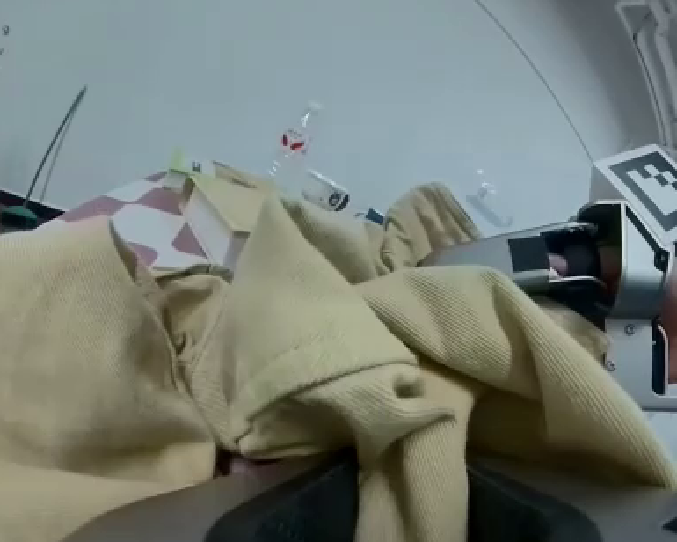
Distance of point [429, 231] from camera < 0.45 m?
yes
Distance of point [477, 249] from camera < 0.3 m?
yes
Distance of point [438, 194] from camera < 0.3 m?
yes
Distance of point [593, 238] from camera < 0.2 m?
yes
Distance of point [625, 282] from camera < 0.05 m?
no
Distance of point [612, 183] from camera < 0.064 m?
no
